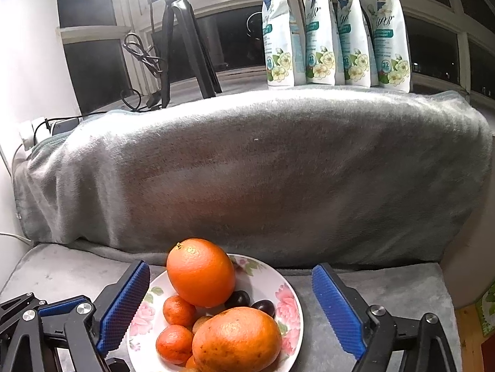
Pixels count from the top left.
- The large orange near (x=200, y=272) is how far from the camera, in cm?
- 18 centimetres.
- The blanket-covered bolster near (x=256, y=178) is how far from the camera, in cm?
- 19 centimetres.
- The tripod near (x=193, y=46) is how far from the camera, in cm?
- 21 centimetres.
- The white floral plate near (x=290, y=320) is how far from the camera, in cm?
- 18 centimetres.
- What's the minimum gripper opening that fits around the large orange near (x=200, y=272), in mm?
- 73 millimetres.
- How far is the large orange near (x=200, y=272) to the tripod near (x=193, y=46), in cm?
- 25 centimetres.
